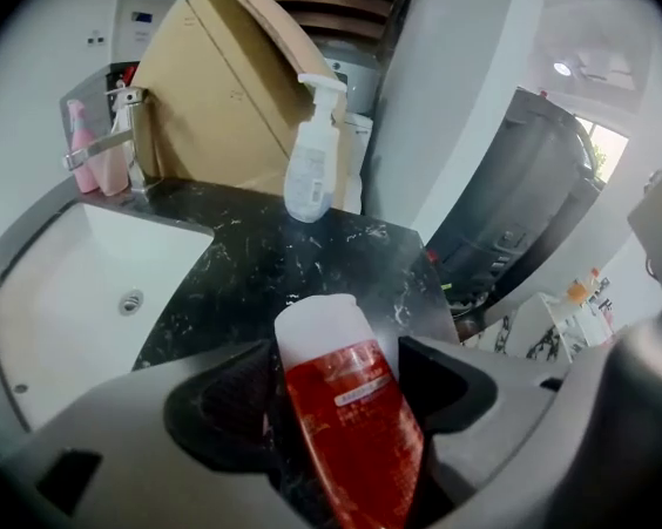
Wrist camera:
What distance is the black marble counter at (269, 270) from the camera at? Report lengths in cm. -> ~17.5 centimeters
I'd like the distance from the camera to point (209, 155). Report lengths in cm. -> ~22.2 centimeters
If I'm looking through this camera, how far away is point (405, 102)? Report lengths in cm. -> ~70.5 centimeters
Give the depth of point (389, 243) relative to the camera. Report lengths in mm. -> ~249 millimeters
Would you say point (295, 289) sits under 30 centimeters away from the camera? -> Yes
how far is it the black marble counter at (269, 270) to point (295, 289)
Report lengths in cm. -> ~3.4 centimeters
